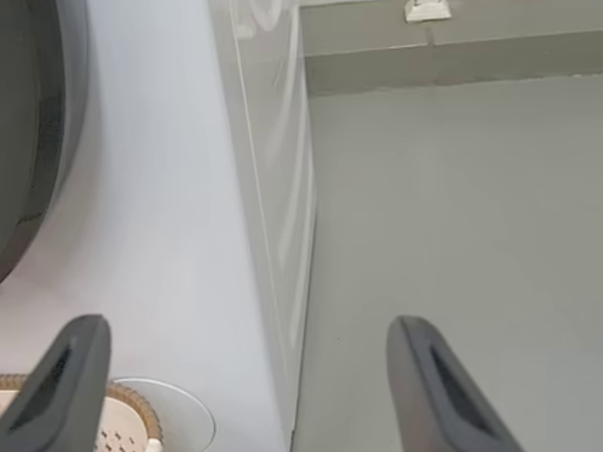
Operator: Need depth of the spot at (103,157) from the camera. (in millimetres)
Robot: 447 mm
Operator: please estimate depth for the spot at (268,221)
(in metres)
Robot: 0.554 m
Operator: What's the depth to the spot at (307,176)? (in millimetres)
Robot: 874 mm
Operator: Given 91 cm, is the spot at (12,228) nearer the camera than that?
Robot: yes
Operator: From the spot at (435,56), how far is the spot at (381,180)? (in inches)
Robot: 13.1 in
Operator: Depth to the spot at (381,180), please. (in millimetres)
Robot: 1075 mm
